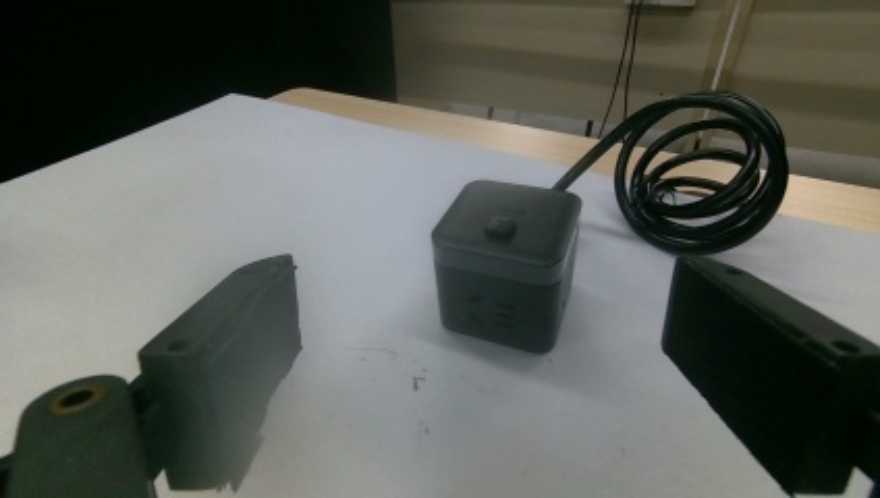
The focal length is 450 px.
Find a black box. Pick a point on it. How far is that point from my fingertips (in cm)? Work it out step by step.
Where the fingertips would meet: pixel (475, 275), depth ≈ 11.2 cm
Black box: pixel (505, 231), depth ≈ 19.3 cm
Ahead = object depth − fingertip depth = 19.3 − 11.2 = 8.1 cm
Right of the fingertips ≈ 1.9 cm
Down from the fingertips ≈ -1.4 cm
Total distance = √(ahead² + right² + down²) = √(8.1² + 1.9² + (-1.4)²) = 8.4 cm
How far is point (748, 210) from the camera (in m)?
0.23
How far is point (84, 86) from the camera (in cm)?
70.3
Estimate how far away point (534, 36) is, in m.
1.40
